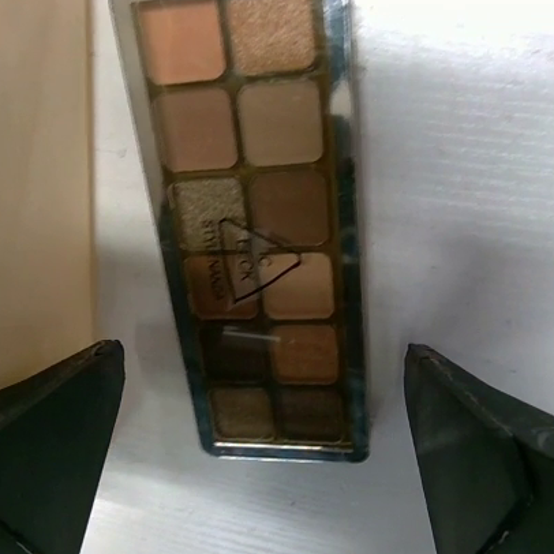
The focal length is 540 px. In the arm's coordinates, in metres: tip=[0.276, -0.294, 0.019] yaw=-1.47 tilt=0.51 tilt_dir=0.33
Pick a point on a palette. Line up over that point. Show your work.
Palette: at (238, 49)
Where the gripper would land: (264, 344)
Offset right in the picture ≈ -0.005 m
Offset up in the picture ≈ 0.078 m
Picture right, in the arm's axes = (cos(yaw), sin(yaw)) = (cos(-1.47), sin(-1.47)) = (0.101, -0.995)
Picture up, in the arm's axes = (-sin(yaw), cos(yaw)) = (0.995, 0.101)
Move = offset right * picture right + offset up * picture up = -0.005 * (0.101, -0.995) + 0.078 * (0.995, 0.101) = (0.077, 0.013) m
Goal = tip + move = (0.276, -0.294) + (0.077, 0.013) = (0.353, -0.281) m
Length of the move = sqrt(0.077^2 + 0.013^2) = 0.078 m
Lined up before moving (within 0.02 m)? 0.078 >= 0.02, so no
